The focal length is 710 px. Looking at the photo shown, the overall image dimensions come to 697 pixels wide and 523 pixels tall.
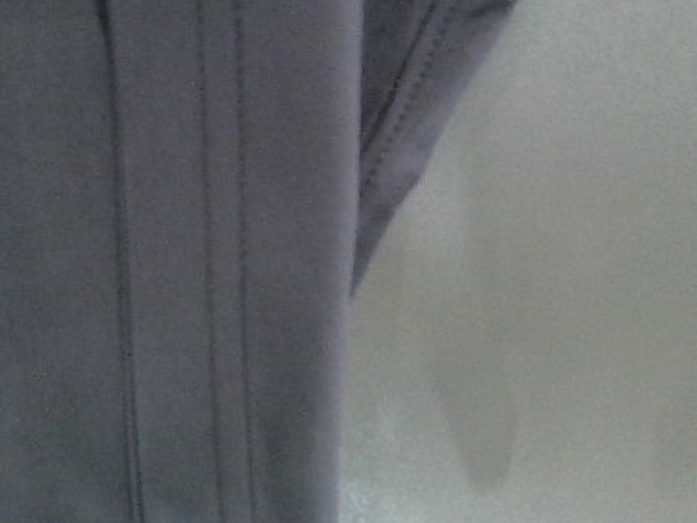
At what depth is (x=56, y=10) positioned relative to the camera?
0.112m

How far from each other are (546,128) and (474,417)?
0.204ft

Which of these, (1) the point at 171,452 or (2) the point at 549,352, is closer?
(1) the point at 171,452

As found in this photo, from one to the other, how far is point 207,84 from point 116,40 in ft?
0.055

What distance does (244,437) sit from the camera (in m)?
0.133

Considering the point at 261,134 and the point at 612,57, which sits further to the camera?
the point at 612,57

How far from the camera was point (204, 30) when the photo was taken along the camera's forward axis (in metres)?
0.114

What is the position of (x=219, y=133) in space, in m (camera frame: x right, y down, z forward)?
(-0.022, -0.022, 0.118)

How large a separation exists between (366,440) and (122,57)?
9.0 centimetres

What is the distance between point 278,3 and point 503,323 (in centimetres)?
8.0

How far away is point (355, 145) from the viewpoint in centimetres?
12.4

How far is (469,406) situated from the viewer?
6.13 inches

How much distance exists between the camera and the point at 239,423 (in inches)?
5.21

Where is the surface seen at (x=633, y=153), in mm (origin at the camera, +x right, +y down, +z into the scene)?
(58, -22, 150)

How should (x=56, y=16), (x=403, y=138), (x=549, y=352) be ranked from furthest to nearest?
(x=549, y=352) → (x=403, y=138) → (x=56, y=16)

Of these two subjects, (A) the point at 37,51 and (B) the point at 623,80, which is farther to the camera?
(B) the point at 623,80

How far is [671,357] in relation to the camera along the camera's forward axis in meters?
0.167

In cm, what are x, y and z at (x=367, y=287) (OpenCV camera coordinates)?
(0.4, 0.5, 14.2)

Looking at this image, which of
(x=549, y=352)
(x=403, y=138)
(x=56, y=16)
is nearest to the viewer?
(x=56, y=16)

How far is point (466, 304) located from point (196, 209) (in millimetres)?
60

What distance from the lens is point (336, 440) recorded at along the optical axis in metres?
0.138

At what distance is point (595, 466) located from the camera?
0.169 meters

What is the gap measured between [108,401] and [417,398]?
62 mm
